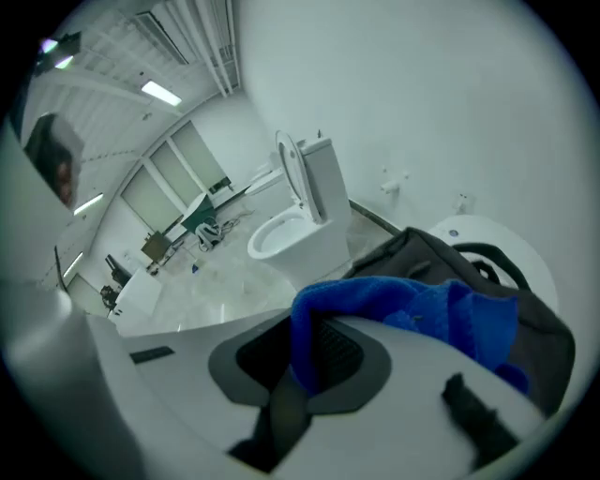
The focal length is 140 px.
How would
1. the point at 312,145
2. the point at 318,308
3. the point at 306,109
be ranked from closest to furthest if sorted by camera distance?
the point at 318,308, the point at 312,145, the point at 306,109

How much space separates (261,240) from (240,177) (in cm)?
343.2

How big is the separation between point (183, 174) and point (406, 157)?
475.8 cm

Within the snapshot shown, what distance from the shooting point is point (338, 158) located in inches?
40.78

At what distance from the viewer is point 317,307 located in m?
0.094

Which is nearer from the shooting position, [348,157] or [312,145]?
[312,145]

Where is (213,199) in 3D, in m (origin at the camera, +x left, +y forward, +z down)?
(2.591, 3.543, -1.191)

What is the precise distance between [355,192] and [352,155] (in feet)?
1.079

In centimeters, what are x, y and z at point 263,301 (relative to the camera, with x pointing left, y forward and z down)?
(30.0, 98.5, 45.1)

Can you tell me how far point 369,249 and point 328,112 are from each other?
3.270 feet

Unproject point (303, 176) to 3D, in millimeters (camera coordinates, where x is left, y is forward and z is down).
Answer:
(3, 509, -244)

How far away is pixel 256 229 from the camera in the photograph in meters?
1.838

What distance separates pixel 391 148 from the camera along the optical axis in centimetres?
54.5

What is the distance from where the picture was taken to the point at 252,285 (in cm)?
114.2

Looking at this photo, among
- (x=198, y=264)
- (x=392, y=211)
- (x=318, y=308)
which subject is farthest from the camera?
(x=198, y=264)

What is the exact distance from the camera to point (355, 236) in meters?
1.042

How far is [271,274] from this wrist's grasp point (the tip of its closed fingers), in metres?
1.101

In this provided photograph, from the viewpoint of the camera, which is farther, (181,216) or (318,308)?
(181,216)

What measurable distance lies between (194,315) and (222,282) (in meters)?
0.459

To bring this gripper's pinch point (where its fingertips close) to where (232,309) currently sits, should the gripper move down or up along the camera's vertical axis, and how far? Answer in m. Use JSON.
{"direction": "down", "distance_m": 0.518}

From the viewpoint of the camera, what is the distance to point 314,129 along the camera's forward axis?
109.1 cm

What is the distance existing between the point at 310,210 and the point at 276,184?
3.503ft

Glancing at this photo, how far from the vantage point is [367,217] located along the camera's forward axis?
3.716 feet

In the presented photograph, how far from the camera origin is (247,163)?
3.310m

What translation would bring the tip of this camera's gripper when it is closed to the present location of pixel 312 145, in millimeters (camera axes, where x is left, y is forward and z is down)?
(-37, 343, -394)

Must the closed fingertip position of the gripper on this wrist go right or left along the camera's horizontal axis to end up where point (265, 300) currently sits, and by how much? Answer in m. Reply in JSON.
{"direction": "left", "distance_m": 0.278}
